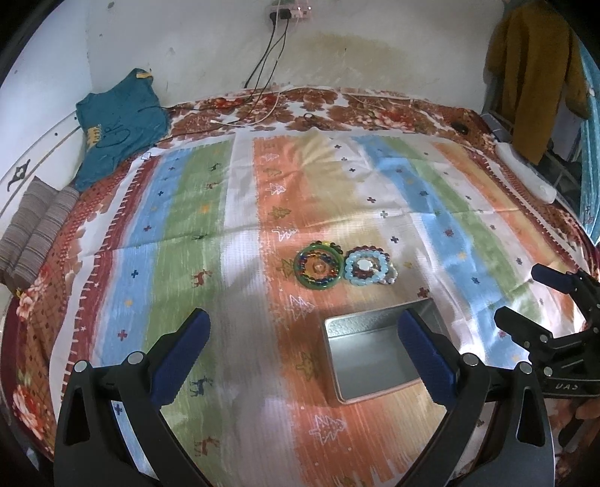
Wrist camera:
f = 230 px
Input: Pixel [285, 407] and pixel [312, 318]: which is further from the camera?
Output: Pixel [312, 318].
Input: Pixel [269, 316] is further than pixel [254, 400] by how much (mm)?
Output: 74 mm.
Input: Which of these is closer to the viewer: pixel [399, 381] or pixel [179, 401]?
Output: Pixel [179, 401].
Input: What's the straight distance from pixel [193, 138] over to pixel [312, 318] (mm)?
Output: 683 mm.
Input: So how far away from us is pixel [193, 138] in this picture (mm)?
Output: 639 mm.
